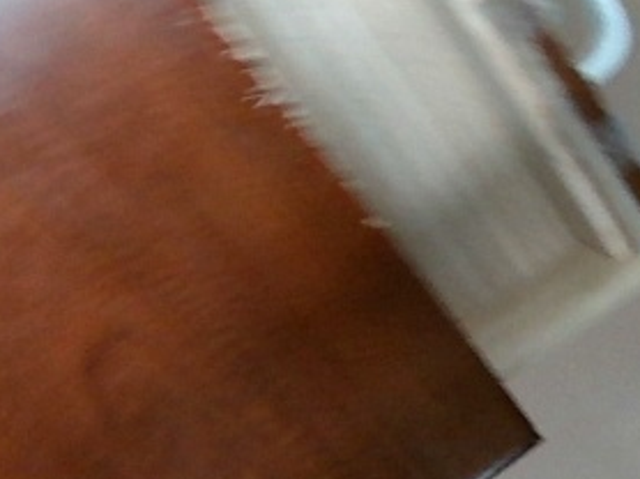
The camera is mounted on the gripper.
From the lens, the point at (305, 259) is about 313 millimeters away.
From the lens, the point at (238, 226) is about 306 millimeters away.
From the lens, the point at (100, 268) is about 302 millimeters away.
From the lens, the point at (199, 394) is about 321 millimeters away.
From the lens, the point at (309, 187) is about 307 millimeters away.
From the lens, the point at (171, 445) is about 324 millimeters away.
